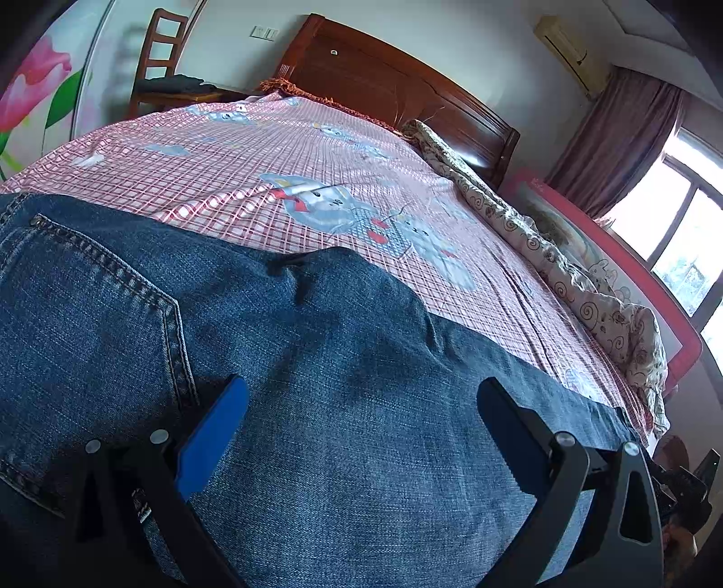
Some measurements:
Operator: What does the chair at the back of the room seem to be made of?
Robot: The chair seems to be made of brown wood.
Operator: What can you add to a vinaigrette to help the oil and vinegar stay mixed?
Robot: A little mustard
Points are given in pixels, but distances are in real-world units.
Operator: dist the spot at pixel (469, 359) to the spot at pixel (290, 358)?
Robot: Approx. 5.2 in.
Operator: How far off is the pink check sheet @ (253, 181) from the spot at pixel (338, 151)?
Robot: Approx. 16.0 in.
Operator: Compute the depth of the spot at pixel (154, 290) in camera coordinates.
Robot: Approx. 4.0 in.
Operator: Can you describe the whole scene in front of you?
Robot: I'm looking across a bed in a bedroom, with a blue denim garment spread out close to my two gripper fingers. The bed has a checked sheet with cartoon pictures and a dark wooden headboard. There is a chair at the back on the left, and a bright window with a curtain on the right.
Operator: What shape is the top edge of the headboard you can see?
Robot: Gently curved, like a shallow arch
